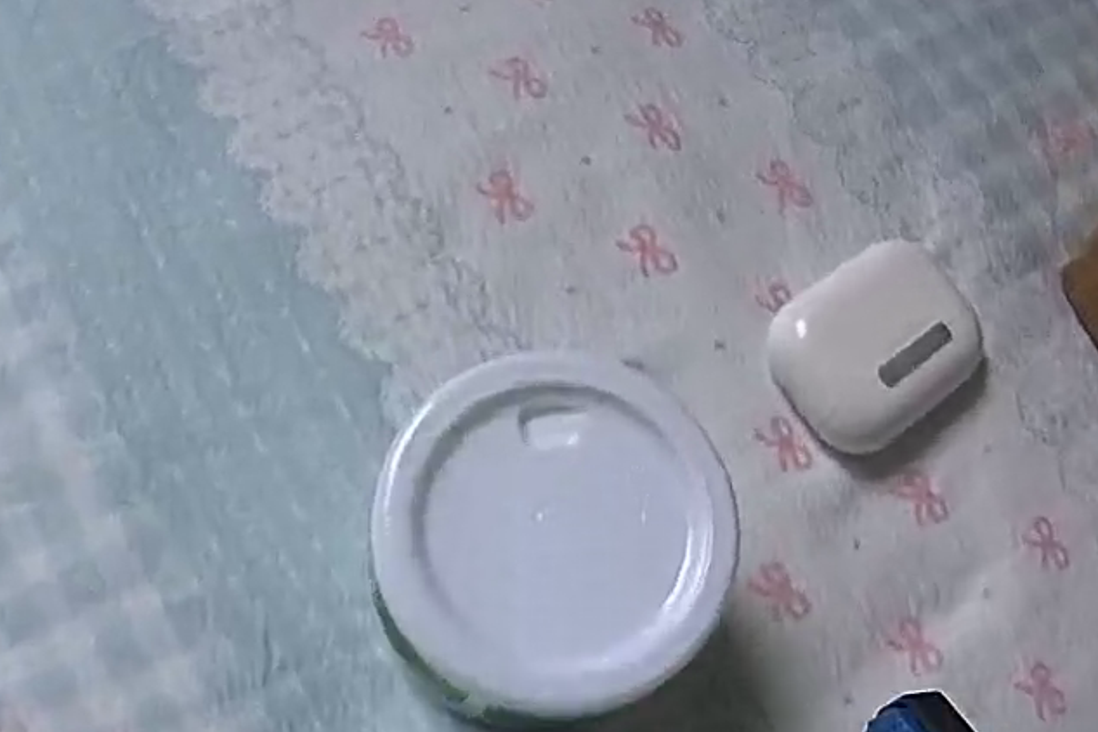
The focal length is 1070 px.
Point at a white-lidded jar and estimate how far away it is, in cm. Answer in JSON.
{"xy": [555, 533], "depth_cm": 20.2}
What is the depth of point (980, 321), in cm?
29.8
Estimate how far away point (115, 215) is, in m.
0.293
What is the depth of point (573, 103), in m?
0.322
